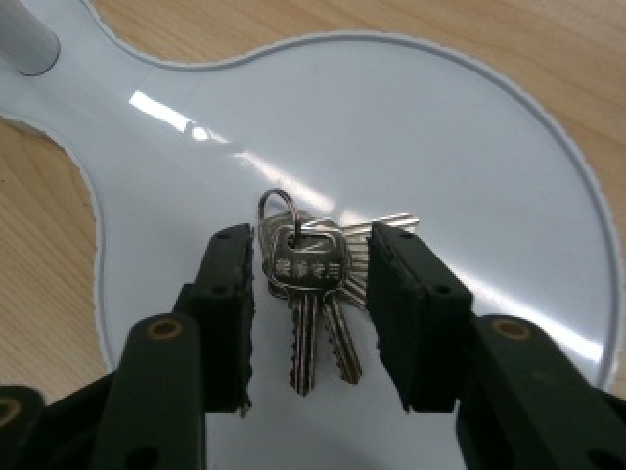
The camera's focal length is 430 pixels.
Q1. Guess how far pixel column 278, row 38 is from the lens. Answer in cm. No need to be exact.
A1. About 17cm from the camera.

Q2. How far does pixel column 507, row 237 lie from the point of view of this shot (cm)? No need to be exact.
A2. Looks like 14cm.

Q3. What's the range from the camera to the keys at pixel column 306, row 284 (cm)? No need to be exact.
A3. 14cm, roughly.

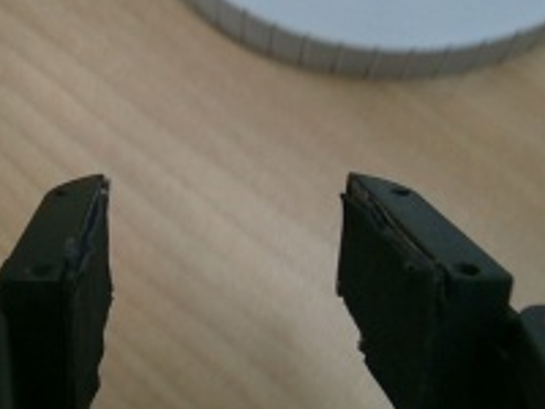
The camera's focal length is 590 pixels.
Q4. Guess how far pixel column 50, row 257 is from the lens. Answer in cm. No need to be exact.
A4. About 7cm from the camera.

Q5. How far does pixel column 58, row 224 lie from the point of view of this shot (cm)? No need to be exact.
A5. Looks like 8cm.

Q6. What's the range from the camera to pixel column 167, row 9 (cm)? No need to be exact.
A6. 19cm, roughly.

